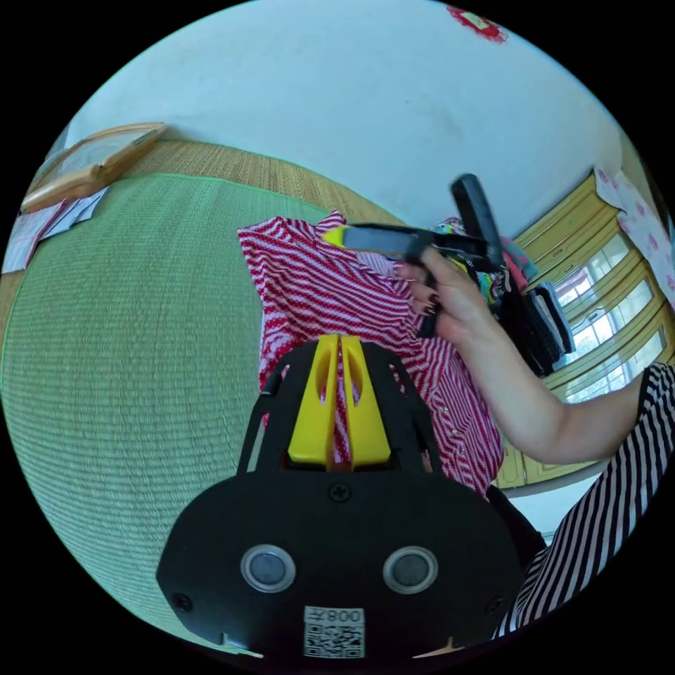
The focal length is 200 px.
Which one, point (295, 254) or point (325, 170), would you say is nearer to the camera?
point (295, 254)

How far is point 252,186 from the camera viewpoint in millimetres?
362

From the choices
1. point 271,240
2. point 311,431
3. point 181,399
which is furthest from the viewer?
point 271,240

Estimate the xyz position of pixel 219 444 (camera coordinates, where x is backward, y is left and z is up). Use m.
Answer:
(-0.166, 0.125, -0.102)

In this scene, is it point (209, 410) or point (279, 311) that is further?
point (279, 311)

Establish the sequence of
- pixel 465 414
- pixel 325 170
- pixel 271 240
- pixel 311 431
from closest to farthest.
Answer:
1. pixel 311 431
2. pixel 271 240
3. pixel 465 414
4. pixel 325 170

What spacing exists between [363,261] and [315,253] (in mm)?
146

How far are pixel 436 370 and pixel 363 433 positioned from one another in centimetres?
40.0

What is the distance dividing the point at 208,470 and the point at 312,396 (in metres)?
0.17

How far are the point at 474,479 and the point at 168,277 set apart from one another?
0.67m

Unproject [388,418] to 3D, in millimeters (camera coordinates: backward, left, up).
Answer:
(-74, -19, -29)

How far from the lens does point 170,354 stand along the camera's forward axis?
16.9 centimetres

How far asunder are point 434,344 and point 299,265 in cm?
35.3

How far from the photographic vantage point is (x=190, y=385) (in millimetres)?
171

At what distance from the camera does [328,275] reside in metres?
0.36

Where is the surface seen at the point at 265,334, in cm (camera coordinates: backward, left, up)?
(-23.7, 9.5, 1.4)

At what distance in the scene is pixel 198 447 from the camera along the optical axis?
152 millimetres

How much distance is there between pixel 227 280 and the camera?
24.3cm

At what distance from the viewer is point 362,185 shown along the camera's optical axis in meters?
0.70

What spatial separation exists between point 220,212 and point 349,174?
0.65m

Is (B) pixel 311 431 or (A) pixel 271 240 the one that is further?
(A) pixel 271 240

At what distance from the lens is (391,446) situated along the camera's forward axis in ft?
0.21

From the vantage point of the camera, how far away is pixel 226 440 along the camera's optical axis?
0.562 feet
